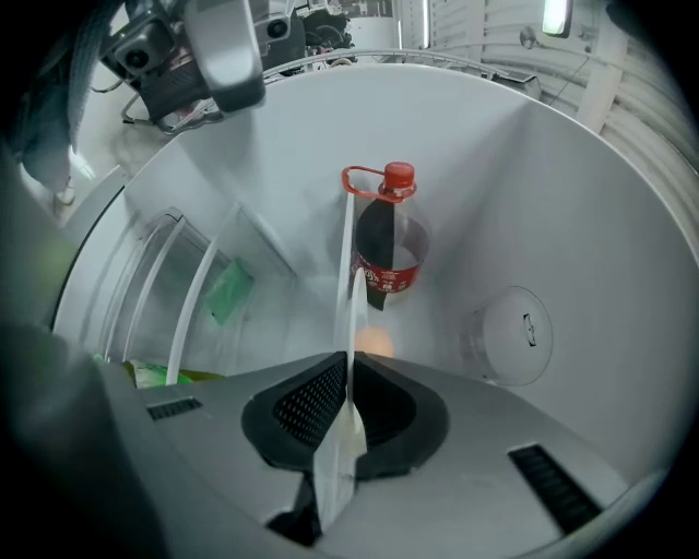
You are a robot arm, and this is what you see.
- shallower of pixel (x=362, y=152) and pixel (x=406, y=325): Pixel (x=362, y=152)
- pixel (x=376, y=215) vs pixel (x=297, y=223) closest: Pixel (x=376, y=215)
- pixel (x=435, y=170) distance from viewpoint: 18.5 centimeters
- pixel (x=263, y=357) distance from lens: 37.8 centimeters
